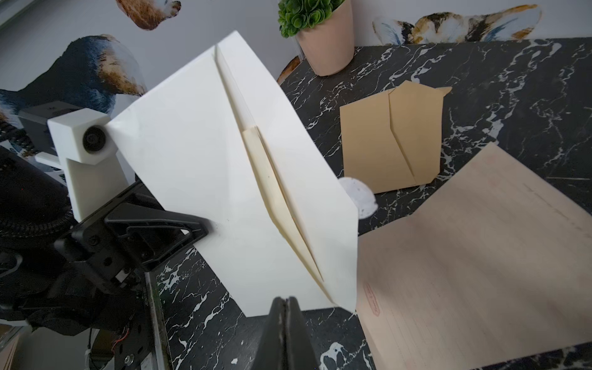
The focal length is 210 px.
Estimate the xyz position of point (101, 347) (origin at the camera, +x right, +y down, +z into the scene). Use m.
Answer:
(-0.351, 0.274, 0.360)

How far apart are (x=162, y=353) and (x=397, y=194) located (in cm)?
41.6

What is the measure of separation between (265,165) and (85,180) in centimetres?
13.4

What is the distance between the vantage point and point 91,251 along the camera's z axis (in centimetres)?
14.9

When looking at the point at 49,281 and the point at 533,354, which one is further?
the point at 49,281

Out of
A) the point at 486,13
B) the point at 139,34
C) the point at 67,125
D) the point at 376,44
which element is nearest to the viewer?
the point at 67,125

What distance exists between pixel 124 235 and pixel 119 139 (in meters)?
0.068

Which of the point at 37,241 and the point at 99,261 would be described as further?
the point at 37,241

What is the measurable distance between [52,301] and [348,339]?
36.5 cm

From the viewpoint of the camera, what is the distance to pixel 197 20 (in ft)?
1.725

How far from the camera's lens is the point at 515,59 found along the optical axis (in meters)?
0.335

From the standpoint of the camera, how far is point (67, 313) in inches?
10.57

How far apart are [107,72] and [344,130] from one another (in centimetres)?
54.0

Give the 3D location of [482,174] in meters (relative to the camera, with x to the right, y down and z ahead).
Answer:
(0.193, -0.010, 0.227)

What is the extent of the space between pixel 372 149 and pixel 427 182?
100 mm

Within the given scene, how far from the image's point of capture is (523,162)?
0.835ft

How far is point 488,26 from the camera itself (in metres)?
0.387

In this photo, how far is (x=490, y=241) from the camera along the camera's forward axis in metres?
0.216

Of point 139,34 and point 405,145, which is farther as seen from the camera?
point 139,34

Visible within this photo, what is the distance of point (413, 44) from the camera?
18.28 inches

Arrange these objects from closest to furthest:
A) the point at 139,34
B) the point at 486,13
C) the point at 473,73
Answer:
1. the point at 473,73
2. the point at 486,13
3. the point at 139,34

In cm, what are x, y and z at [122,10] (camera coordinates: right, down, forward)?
(-37.6, -35.2, 44.1)

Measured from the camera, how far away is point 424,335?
0.677 feet
